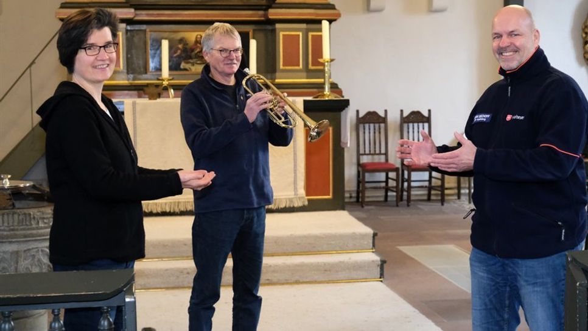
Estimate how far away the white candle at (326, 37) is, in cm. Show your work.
Edge pixels: (325, 20), (326, 59)
True size ~ 32.0 cm
Size in the image = sqrt((326 - 325)**2 + (59 - 20)**2) = 39 px
Focal length ~ 710 px
Distance from the camera = focal length * true size / size in the image = 710 * 32.0 / 39 = 582.6 cm
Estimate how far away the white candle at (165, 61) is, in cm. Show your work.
Edge pixels: (165, 39), (165, 79)
True size ~ 33.6 cm
Size in the image = 79 - 39 = 40 px
Distance from the camera = focal length * true size / size in the image = 710 * 33.6 / 40 = 596.4 cm
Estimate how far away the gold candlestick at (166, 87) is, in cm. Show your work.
Edge pixels: (166, 77), (170, 98)
True size ~ 18.5 cm
Size in the image = sqrt((170 - 166)**2 + (98 - 77)**2) = 21 px
Distance from the camera = focal length * true size / size in the image = 710 * 18.5 / 21 = 625.5 cm
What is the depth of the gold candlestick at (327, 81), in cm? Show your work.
Edge pixels: (327, 58), (327, 99)
True size ~ 34.8 cm
Size in the image = 99 - 58 = 41 px
Distance from the camera = focal length * true size / size in the image = 710 * 34.8 / 41 = 602.6 cm
